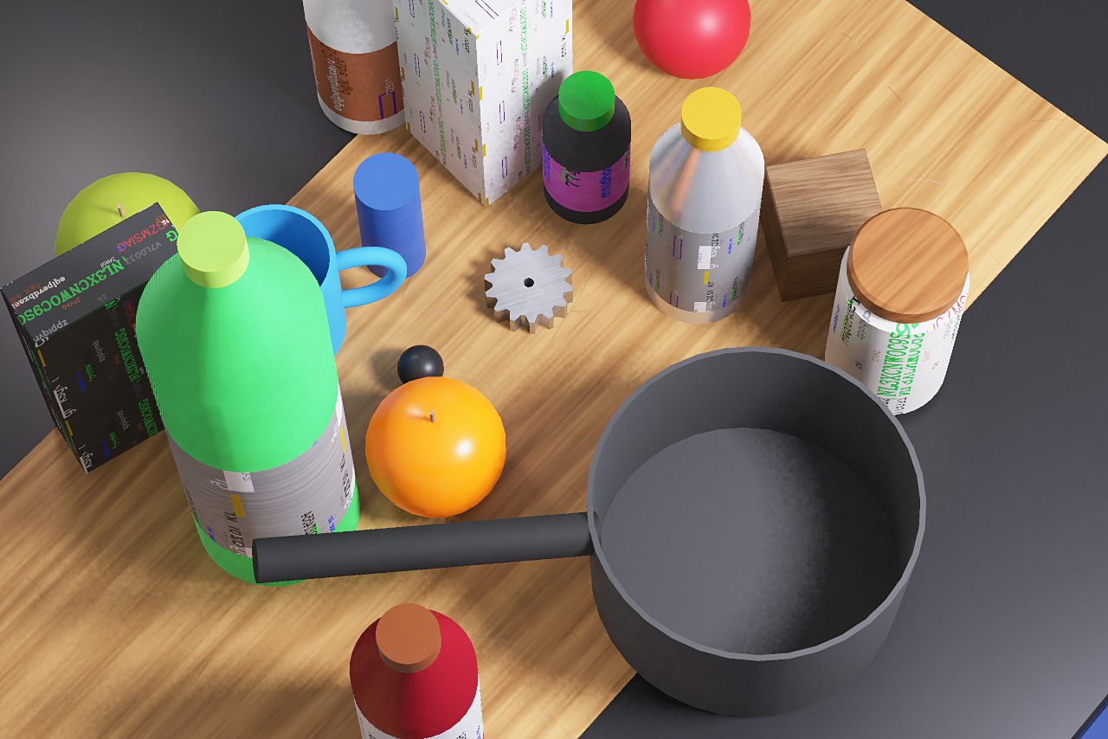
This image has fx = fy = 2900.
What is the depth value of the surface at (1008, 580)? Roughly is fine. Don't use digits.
One hundred fifty-three centimetres
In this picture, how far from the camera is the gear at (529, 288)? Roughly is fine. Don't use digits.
One hundred fifty-nine centimetres
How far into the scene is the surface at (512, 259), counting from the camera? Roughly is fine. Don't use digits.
One hundred sixty centimetres
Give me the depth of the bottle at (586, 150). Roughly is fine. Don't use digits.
One hundred fifty-five centimetres
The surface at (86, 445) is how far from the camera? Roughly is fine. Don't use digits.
One hundred fifty-three centimetres
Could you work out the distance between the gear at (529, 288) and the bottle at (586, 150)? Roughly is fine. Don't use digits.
Nine centimetres
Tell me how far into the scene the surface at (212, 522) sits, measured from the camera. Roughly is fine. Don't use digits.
One hundred forty-seven centimetres
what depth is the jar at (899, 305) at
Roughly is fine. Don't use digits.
One hundred forty-six centimetres
